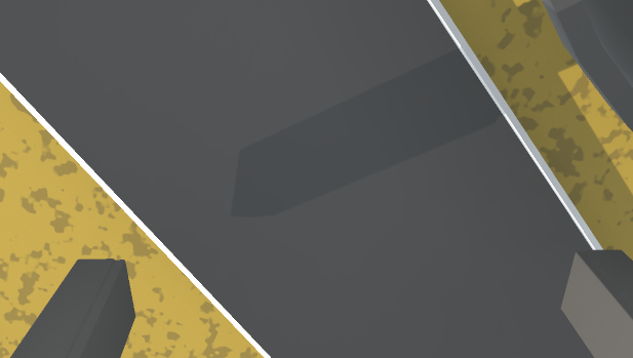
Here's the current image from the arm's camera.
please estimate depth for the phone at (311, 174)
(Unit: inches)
4.3
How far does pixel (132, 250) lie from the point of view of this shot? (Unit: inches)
4.8
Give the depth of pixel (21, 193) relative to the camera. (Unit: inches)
4.6
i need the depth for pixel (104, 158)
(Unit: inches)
4.2
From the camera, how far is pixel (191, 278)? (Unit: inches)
4.6
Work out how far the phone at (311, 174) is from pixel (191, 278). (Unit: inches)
1.3
